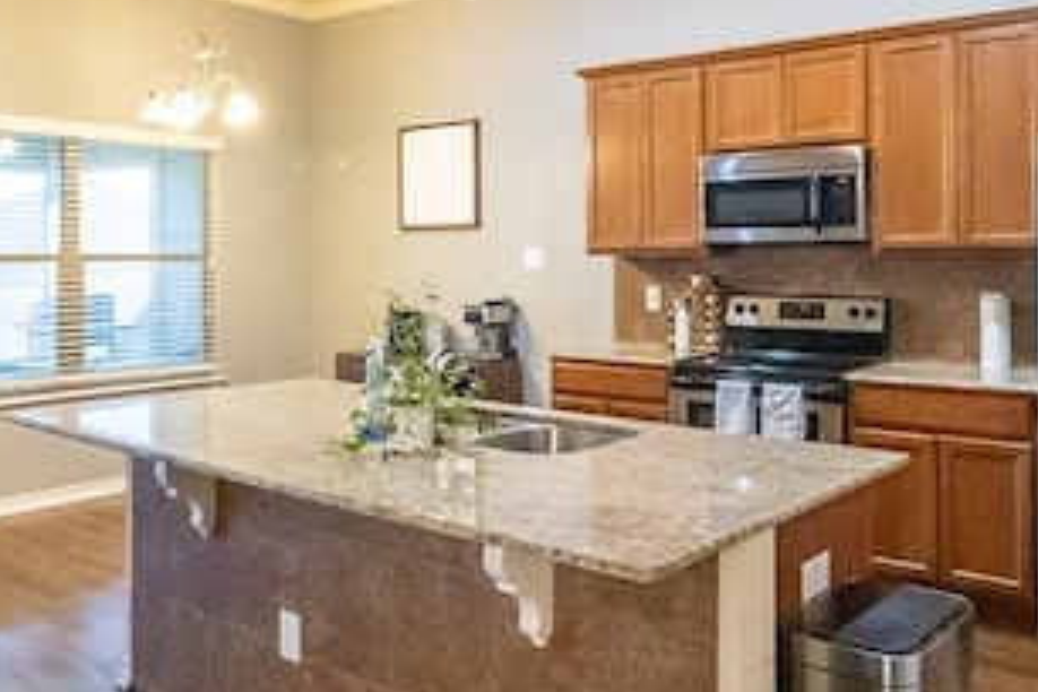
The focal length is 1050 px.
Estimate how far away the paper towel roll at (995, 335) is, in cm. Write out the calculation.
Edge pixels: (995, 291), (995, 380)
Actual size ≈ 33.8 cm
Size in pixels = 380 − 291 = 89 px
Depth = focal length × actual size / size in pixels = 1050 × 33.8 / 89 = 398.8 cm
